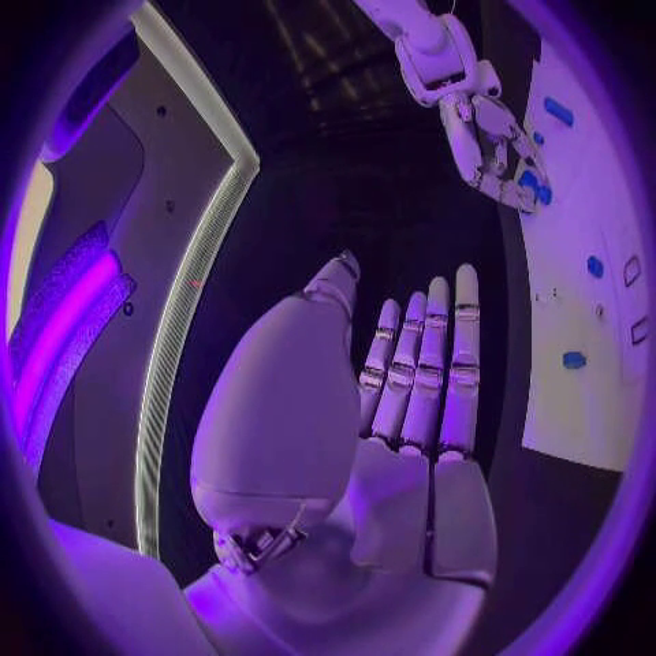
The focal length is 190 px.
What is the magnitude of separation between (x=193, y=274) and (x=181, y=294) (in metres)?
0.146

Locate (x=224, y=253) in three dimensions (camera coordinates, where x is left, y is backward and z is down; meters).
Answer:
(0.751, -1.136, -0.418)

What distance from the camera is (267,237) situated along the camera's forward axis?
1.010m

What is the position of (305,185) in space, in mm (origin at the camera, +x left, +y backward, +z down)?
(168, -1052, -735)

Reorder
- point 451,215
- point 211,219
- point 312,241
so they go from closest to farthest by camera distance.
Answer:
point 451,215 < point 312,241 < point 211,219

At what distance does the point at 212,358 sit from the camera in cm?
87.1

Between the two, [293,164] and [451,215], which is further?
[293,164]

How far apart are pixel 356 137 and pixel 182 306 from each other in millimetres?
1558

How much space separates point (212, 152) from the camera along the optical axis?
44.34 inches

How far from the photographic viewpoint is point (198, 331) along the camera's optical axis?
3.246 feet

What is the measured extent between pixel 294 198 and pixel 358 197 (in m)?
0.428

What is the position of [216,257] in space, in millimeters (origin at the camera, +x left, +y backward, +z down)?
(840, -1163, -410)

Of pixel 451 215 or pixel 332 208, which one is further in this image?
pixel 332 208

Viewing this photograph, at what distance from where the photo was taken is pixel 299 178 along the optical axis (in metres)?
1.102

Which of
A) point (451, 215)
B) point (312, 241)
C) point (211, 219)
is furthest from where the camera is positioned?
point (211, 219)

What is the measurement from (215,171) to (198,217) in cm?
39.1

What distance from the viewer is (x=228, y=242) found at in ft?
3.811

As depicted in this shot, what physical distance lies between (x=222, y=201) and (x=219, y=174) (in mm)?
246

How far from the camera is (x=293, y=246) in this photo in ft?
2.974

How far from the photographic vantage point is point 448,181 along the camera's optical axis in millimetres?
711

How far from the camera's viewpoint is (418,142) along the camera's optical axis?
0.853 meters

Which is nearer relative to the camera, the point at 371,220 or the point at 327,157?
the point at 371,220

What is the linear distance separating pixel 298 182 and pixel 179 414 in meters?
1.423
